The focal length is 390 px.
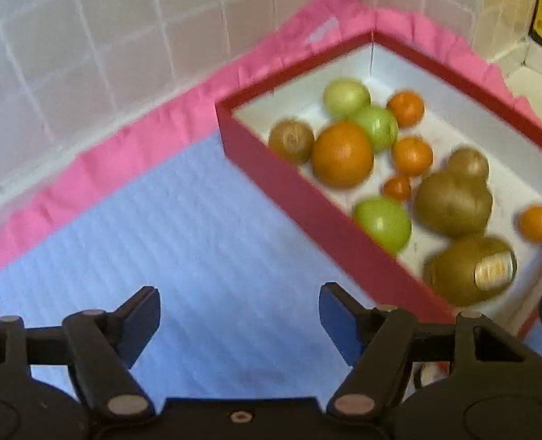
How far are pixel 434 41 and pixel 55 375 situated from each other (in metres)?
0.501

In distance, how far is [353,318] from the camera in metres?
0.110

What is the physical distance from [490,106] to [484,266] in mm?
181

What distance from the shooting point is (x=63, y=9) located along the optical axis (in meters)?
0.270

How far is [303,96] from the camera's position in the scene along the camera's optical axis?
15.50 inches

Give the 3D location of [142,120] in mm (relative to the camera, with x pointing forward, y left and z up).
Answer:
(384, 133, 103)

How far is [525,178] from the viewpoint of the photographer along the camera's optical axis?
13.29 inches

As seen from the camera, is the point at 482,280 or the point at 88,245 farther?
the point at 88,245

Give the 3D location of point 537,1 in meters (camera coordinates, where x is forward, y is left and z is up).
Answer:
(0.453, -0.443, 0.342)

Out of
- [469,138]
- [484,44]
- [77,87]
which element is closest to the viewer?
[77,87]

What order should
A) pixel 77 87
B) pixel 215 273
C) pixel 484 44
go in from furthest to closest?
pixel 484 44 → pixel 77 87 → pixel 215 273

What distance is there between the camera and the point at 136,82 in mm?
372

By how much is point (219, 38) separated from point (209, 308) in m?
0.292

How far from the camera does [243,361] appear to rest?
0.850 ft

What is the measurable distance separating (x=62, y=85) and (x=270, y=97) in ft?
0.661

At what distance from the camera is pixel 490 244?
0.822 feet

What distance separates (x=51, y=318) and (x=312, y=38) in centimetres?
42.6

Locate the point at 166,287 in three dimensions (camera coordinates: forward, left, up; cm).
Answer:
(29.5, 8.1, -5.3)

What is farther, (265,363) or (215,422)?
(265,363)

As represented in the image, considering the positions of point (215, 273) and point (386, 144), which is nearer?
point (215, 273)

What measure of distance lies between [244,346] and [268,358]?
0.063 feet

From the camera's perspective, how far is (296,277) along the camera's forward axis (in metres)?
0.297

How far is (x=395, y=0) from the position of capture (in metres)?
0.438
